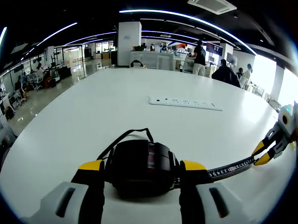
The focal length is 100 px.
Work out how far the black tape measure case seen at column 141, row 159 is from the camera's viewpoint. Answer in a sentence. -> The camera is 8.7 centimetres from the black tape measure case seen at column 141, row 159.
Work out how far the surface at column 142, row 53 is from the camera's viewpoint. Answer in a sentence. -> The camera is 88.6 centimetres from the surface at column 142, row 53.
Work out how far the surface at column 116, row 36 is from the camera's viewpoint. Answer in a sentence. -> The camera is 435.3 centimetres from the surface at column 116, row 36.
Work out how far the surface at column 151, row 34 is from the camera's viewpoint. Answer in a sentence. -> The camera is 502.4 centimetres from the surface at column 151, row 34.
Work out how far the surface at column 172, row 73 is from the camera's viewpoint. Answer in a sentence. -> The camera is 75.8 centimetres from the surface at column 172, row 73.
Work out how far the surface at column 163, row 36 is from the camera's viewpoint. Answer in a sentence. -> The camera is 506.8 centimetres from the surface at column 163, row 36.
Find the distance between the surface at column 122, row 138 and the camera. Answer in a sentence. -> I'd estimate 20.8 centimetres.
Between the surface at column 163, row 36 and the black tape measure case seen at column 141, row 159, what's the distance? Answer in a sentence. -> That's roughly 686.9 centimetres.
